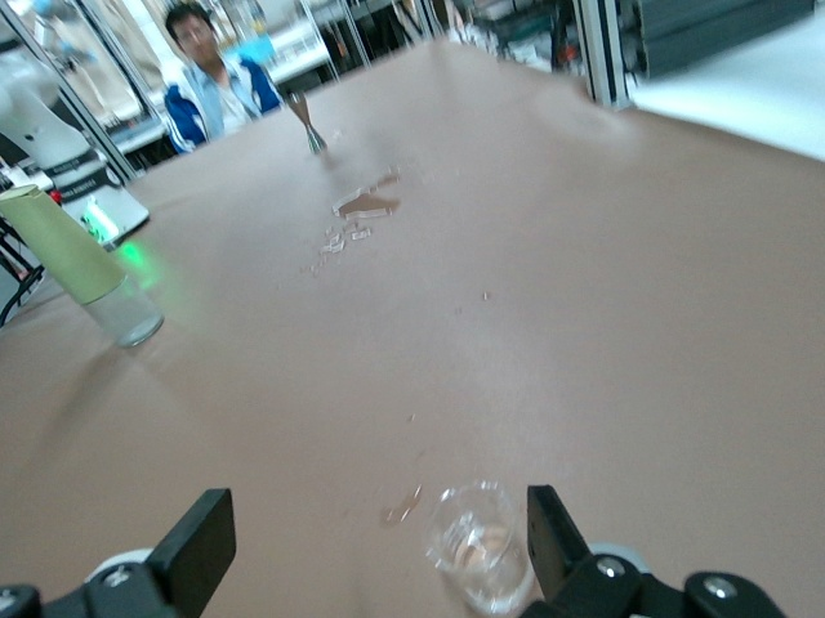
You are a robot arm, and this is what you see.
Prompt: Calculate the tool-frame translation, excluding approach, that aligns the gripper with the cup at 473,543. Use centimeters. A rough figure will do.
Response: right 5, then down 10

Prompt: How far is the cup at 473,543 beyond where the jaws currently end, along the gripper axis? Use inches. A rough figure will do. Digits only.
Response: 5

